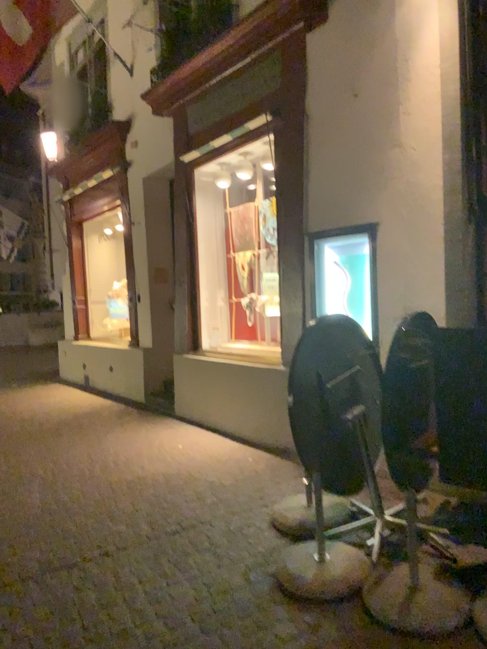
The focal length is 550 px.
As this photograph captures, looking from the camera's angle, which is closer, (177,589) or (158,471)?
(177,589)

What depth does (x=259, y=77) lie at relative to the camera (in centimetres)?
473

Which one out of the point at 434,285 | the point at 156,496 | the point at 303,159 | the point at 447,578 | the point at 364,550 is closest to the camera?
the point at 447,578

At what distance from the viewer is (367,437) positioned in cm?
328

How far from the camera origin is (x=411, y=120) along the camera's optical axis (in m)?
3.55

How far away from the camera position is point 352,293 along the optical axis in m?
4.11

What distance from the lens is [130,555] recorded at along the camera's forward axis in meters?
3.05

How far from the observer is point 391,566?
2593mm

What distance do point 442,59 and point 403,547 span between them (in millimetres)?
2853

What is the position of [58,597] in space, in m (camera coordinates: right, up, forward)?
(-0.90, -1.33, 2.70)

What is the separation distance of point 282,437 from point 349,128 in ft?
8.25

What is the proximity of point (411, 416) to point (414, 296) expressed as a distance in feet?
3.44

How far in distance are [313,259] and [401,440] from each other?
6.28 ft

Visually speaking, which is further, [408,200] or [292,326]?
[292,326]

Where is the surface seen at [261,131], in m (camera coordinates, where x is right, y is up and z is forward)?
(0.16, 1.70, 4.79)

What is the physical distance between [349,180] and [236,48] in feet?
5.82

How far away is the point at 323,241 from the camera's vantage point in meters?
4.26

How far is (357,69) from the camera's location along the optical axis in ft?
12.6

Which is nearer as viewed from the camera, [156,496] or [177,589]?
[177,589]

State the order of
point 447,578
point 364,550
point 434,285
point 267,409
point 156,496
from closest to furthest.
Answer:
point 447,578
point 364,550
point 434,285
point 156,496
point 267,409

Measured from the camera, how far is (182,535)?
3.26 metres

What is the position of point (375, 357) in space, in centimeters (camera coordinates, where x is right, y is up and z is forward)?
(85, -21, 355)

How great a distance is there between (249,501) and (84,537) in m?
1.06
